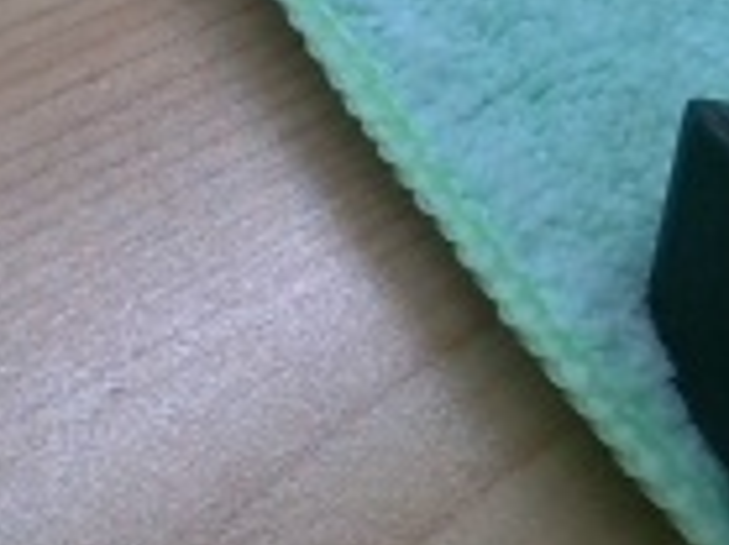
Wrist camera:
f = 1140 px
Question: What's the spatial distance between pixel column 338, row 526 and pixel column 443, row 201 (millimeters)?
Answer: Approximately 29 millimeters

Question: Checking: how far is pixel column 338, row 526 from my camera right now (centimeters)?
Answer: Approximately 10.0 centimeters

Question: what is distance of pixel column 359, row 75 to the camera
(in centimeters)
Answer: Approximately 10.6 centimeters

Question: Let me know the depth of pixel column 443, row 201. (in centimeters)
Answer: Approximately 10.2 centimeters

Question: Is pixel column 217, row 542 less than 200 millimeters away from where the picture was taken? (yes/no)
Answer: Yes

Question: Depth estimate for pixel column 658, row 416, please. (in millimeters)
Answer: Approximately 97 millimeters

